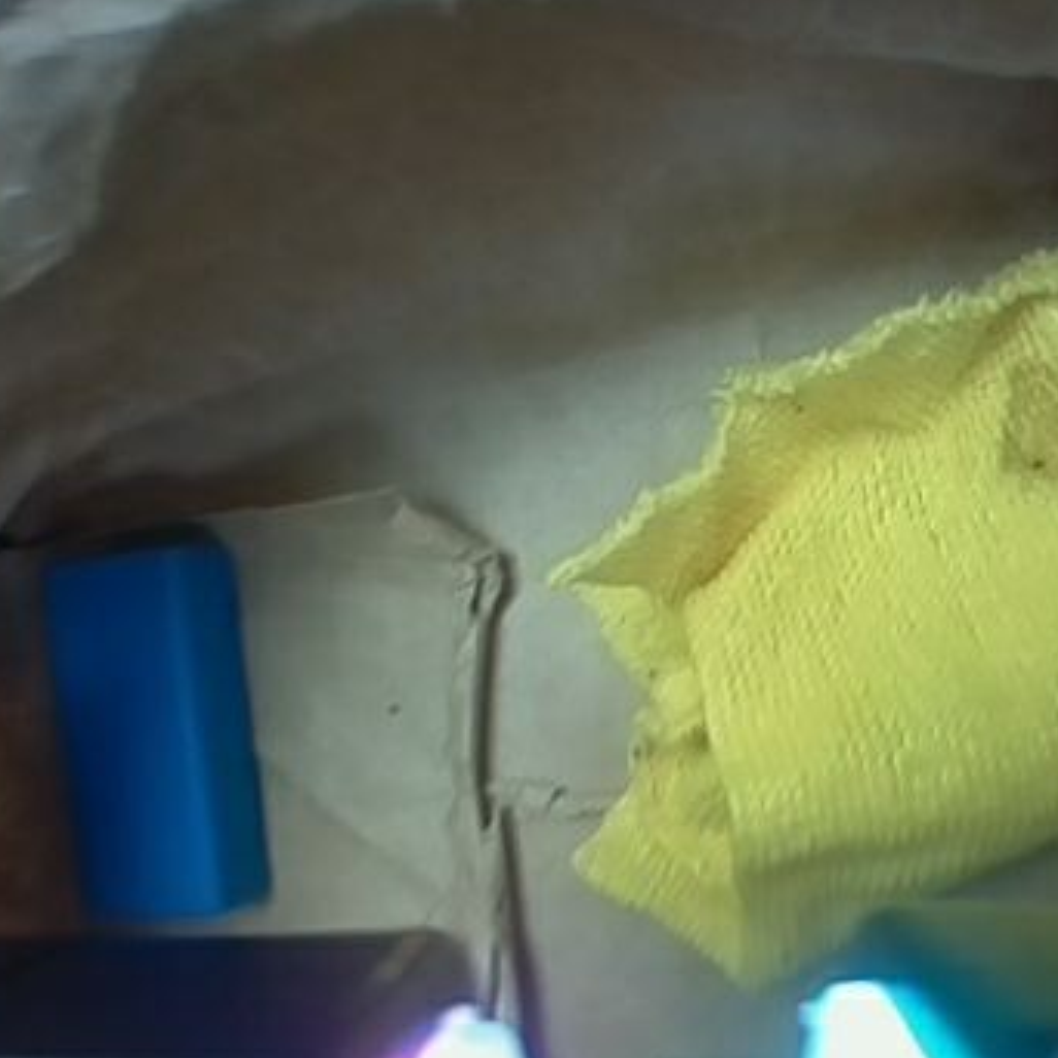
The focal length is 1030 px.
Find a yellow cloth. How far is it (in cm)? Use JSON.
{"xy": [920, 614], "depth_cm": 12.5}
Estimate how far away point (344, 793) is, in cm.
17.4
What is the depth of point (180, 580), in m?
0.168
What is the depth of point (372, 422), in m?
0.170
